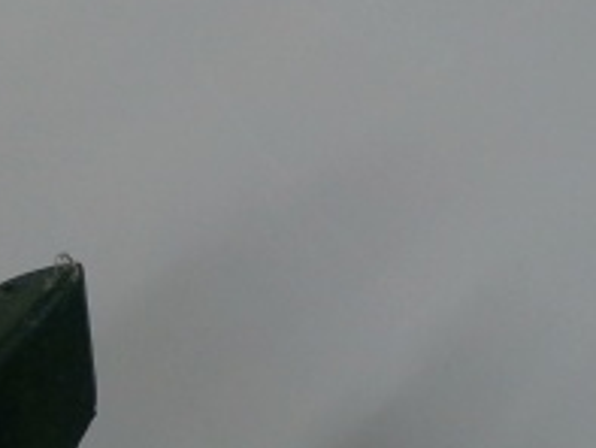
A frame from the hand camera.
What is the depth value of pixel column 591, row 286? Looks like 6.6 inches.
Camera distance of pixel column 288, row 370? 6.5 inches from the camera.
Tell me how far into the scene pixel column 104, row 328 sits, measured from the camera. Estimated at 7.2 inches.
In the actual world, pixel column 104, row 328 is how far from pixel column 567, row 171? Looks like 5.5 inches.
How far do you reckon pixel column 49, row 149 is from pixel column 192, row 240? My estimate is 2.9 inches.
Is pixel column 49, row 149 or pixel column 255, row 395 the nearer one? Closer: pixel column 255, row 395
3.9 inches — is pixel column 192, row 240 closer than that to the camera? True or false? False
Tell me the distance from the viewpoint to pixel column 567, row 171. Depth: 7.5 inches.
